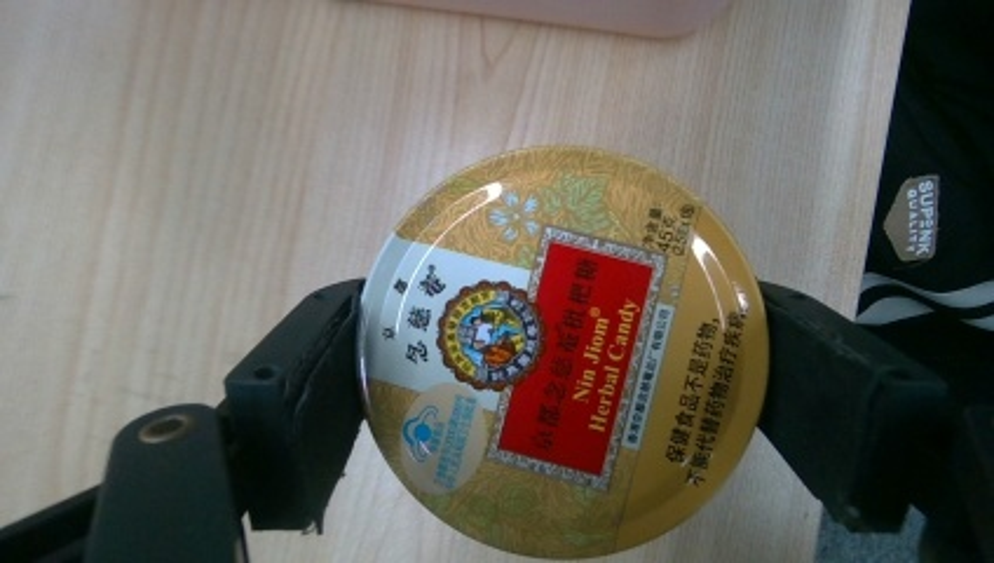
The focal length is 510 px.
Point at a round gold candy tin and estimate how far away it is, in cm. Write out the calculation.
Position in the image: (566, 350)
Opposite edges: (362, 353), (767, 353)
Apparent size = 767 - 362 = 405 px
True size ≈ 6.6 cm
Depth = focal length × true size / apparent size = 510 × 6.6 / 405 = 8.3 cm
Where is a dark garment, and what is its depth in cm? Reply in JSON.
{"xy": [936, 177], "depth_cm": 21.7}
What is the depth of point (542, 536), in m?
0.083
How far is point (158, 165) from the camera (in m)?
0.185
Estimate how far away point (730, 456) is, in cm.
8.1
